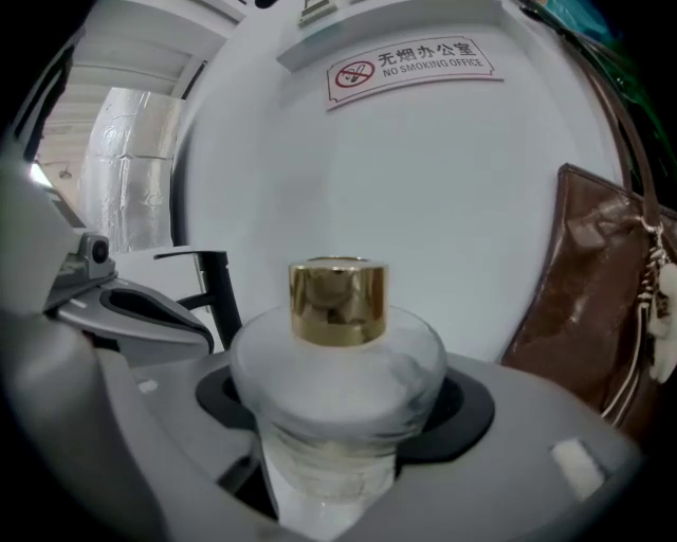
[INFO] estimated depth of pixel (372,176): 6.8 inches
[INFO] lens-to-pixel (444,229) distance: 5.9 inches
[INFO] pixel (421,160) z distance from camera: 5.7 inches
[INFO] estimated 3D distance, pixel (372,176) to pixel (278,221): 6.5 inches
